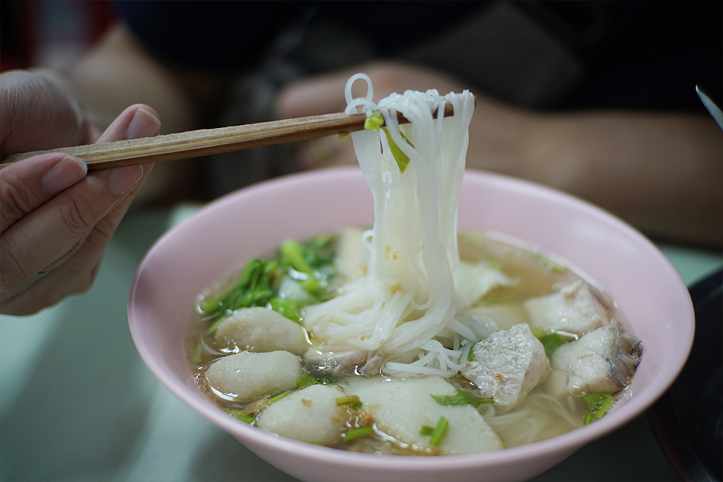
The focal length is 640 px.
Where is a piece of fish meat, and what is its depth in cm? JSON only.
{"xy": [421, 411], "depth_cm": 20.5}
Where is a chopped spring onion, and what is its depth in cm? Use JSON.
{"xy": [461, 399], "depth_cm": 21.4}
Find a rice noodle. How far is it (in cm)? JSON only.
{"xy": [406, 238], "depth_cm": 24.6}
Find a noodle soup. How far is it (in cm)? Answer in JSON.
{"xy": [350, 366], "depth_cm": 23.1}
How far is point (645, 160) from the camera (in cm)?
35.9
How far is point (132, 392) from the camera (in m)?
0.24
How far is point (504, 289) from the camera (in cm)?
27.8
